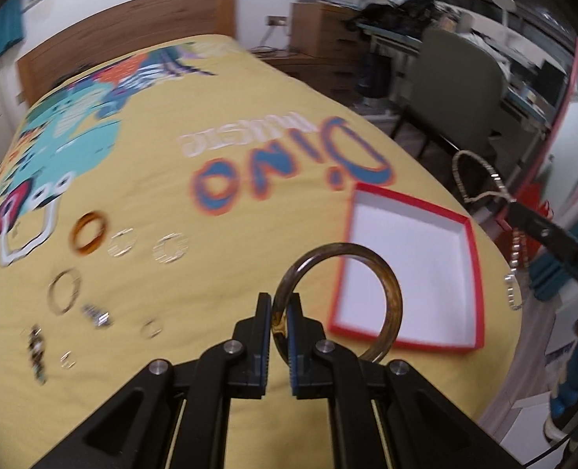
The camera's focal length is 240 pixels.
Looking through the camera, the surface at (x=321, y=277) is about 11.1 inches away.
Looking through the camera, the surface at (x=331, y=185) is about 14.4 inches away.
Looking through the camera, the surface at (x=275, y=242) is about 12.0 inches away.
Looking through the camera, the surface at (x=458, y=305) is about 10.4 inches away.
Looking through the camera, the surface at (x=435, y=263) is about 11.9 inches away.
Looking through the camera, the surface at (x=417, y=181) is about 16.4 inches away.
